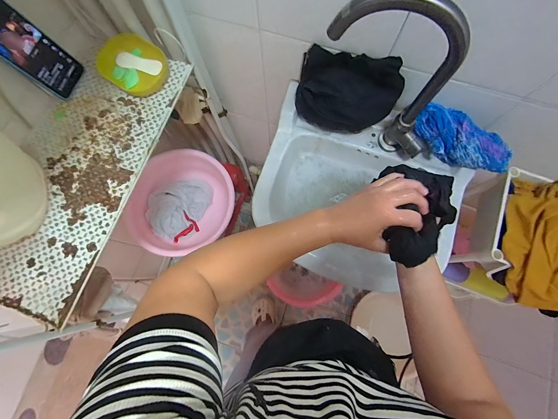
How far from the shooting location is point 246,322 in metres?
1.330

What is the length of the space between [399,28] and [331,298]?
1144mm

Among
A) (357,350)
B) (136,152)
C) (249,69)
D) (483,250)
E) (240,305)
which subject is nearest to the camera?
(357,350)

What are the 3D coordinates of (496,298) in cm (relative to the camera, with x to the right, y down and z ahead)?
(61.8, 25.2, 77.1)

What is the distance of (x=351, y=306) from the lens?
133.1 cm

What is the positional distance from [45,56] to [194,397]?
2.114 ft

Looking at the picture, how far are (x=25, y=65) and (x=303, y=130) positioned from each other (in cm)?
53.9

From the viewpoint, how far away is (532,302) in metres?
0.545

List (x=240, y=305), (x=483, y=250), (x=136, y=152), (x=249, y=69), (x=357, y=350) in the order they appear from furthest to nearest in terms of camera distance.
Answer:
(x=240, y=305) > (x=249, y=69) > (x=483, y=250) > (x=136, y=152) > (x=357, y=350)

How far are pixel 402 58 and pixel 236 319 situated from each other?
4.257ft

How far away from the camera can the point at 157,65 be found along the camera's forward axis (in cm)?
54.6

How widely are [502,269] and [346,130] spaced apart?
0.440 m

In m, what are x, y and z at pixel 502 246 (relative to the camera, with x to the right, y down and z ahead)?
(0.446, 0.075, 0.542)

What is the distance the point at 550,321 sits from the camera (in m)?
0.650

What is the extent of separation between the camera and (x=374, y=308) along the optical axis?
1.297 m

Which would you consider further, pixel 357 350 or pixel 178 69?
pixel 178 69

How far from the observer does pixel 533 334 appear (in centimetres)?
71.0

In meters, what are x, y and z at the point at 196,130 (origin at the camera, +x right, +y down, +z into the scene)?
(-0.319, -0.306, 1.040)

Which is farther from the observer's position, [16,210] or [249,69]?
[249,69]

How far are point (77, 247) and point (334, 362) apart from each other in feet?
1.495

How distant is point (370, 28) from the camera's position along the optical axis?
0.487 m

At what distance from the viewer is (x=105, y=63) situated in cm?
53.2

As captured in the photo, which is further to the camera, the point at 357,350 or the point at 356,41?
the point at 356,41
